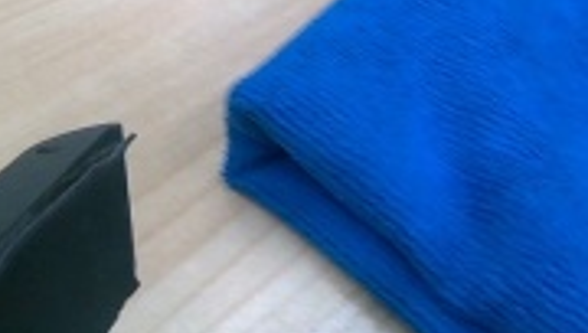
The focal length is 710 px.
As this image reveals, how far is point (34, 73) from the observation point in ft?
0.679

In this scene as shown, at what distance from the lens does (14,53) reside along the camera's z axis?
21.1 centimetres

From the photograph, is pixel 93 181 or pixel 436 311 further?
pixel 436 311

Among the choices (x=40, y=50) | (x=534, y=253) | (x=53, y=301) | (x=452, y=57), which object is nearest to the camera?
(x=53, y=301)

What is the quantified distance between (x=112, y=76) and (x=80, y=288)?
5.16 inches

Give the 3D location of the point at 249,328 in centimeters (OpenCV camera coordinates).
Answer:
(-1.0, 3.6, 16.4)

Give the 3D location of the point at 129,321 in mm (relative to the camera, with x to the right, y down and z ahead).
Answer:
(-37, 35, 166)

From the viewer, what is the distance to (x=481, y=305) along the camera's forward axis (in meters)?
0.149

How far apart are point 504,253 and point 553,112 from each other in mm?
40

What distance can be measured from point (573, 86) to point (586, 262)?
0.050 m

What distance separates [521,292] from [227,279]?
0.067 m

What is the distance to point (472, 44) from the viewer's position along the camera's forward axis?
6.87 inches

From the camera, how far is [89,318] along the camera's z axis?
87 mm

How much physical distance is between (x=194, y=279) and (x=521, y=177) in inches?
3.12

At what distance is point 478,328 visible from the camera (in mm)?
153

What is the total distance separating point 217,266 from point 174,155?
0.115 ft

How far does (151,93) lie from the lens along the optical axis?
20.3 cm

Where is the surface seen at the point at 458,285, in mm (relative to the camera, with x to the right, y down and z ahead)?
(36, 25, 151)

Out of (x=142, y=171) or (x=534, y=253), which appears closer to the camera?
(x=534, y=253)

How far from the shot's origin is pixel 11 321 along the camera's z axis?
7.1 cm

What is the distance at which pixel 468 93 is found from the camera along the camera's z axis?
16.8 cm

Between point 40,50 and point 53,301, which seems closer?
point 53,301

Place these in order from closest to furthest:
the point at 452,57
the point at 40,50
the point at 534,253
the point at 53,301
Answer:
the point at 53,301 < the point at 534,253 < the point at 452,57 < the point at 40,50
